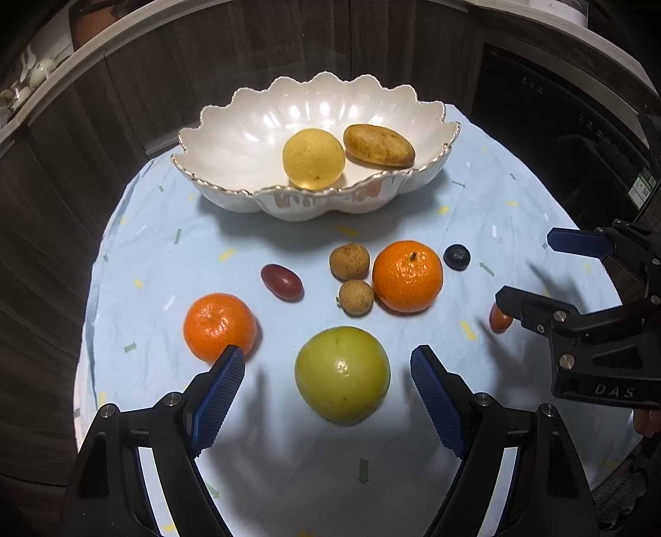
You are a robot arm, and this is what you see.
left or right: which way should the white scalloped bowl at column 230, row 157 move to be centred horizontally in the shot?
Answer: right
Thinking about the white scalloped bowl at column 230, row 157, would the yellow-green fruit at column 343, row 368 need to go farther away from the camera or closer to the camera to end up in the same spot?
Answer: farther
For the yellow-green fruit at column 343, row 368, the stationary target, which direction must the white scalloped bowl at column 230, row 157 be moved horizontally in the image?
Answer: right
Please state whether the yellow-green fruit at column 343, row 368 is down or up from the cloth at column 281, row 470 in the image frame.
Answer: up
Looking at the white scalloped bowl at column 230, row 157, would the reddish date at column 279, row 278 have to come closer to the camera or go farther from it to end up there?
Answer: farther
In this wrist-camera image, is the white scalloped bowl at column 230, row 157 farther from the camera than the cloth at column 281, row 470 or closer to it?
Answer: farther
